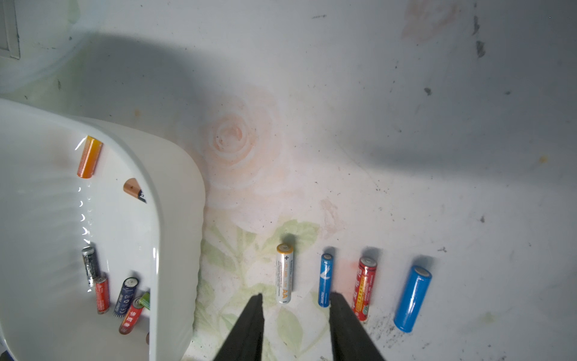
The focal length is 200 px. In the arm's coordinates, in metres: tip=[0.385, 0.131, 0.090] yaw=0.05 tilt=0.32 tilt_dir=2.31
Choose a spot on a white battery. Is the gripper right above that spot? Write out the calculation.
White battery: at (285, 253)
Where the gripper would land: (310, 228)
Offset right in the image ≈ -0.020 m
Offset up in the image ≈ -0.017 m
Image right, in the arm's axes = (cos(yaw), sin(yaw)) = (cos(0.05), sin(0.05)) = (0.999, 0.050)
Image up, in the arm's axes = (-sin(yaw), cos(yaw)) = (-0.050, 0.999)
Move = offset right * image right + offset up * image up = -0.020 * (0.999, 0.050) + (-0.017) * (-0.050, 0.999) = (-0.019, -0.018) m
Target = tip + move = (0.385, 0.131) + (-0.019, -0.018) = (0.366, 0.113) m
Length of the move = sqrt((-0.019)^2 + (-0.018)^2) = 0.026 m
Lined up (within 0.02 m)? 0.026 >= 0.02, so no
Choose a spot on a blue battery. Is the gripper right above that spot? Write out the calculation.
Blue battery: at (419, 277)
Where the gripper would land: (310, 228)
Offset right in the image ≈ 0.082 m
Offset up in the image ≈ -0.024 m
Image right, in the arm's axes = (cos(yaw), sin(yaw)) = (cos(0.05), sin(0.05)) = (0.999, 0.050)
Image up, in the arm's axes = (-sin(yaw), cos(yaw)) = (-0.050, 0.999)
Move = offset right * image right + offset up * image up = 0.082 * (0.999, 0.050) + (-0.024) * (-0.050, 0.999) = (0.083, -0.020) m
Target = tip + move = (0.385, 0.131) + (0.083, -0.020) = (0.468, 0.111) m
Length of the move = sqrt(0.083^2 + (-0.020)^2) = 0.085 m
Lined up (within 0.02 m)? 0.085 >= 0.02, so no
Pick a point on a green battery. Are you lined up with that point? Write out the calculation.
Green battery: at (145, 300)
Where the gripper would land: (310, 228)
Offset right in the image ≈ -0.175 m
Offset up in the image ≈ -0.088 m
Image right, in the arm's axes = (cos(yaw), sin(yaw)) = (cos(0.05), sin(0.05)) = (0.999, 0.050)
Image up, in the arm's axes = (-sin(yaw), cos(yaw)) = (-0.050, 0.999)
Move = offset right * image right + offset up * image up = -0.175 * (0.999, 0.050) + (-0.088) * (-0.050, 0.999) = (-0.170, -0.097) m
Target = tip + move = (0.385, 0.131) + (-0.170, -0.097) = (0.215, 0.034) m
Length of the move = sqrt((-0.170)^2 + (-0.097)^2) = 0.196 m
Lined up (within 0.02 m)? 0.196 >= 0.02, so no
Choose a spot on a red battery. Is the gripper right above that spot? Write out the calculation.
Red battery: at (103, 295)
Where the gripper would land: (310, 228)
Offset right in the image ≈ -0.235 m
Offset up in the image ≈ -0.094 m
Image right, in the arm's axes = (cos(yaw), sin(yaw)) = (cos(0.05), sin(0.05)) = (0.999, 0.050)
Image up, in the arm's axes = (-sin(yaw), cos(yaw)) = (-0.050, 0.999)
Move = offset right * image right + offset up * image up = -0.235 * (0.999, 0.050) + (-0.094) * (-0.050, 0.999) = (-0.230, -0.106) m
Target = tip + move = (0.385, 0.131) + (-0.230, -0.106) = (0.155, 0.025) m
Length of the move = sqrt((-0.230)^2 + (-0.106)^2) = 0.253 m
Lined up (within 0.02 m)? 0.253 >= 0.02, so no
